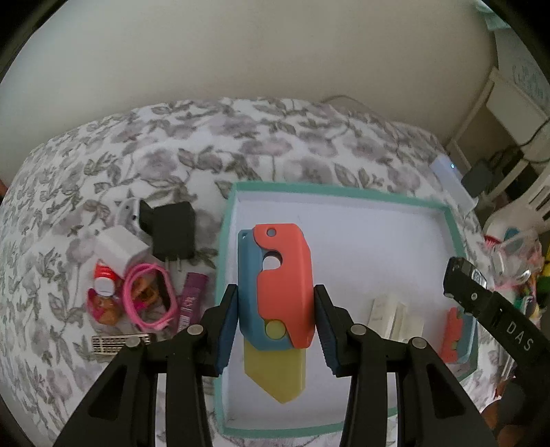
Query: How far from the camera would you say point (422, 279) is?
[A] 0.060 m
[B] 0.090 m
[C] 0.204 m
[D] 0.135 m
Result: [C]
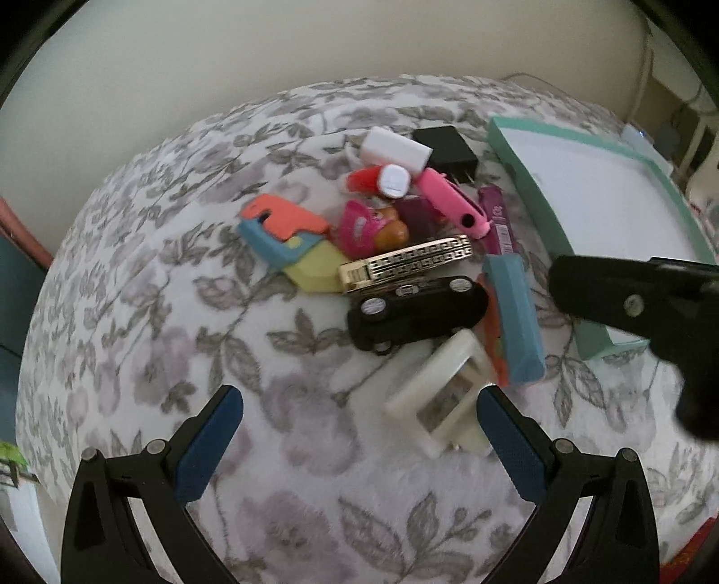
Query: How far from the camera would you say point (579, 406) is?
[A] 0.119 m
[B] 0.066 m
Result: [A]
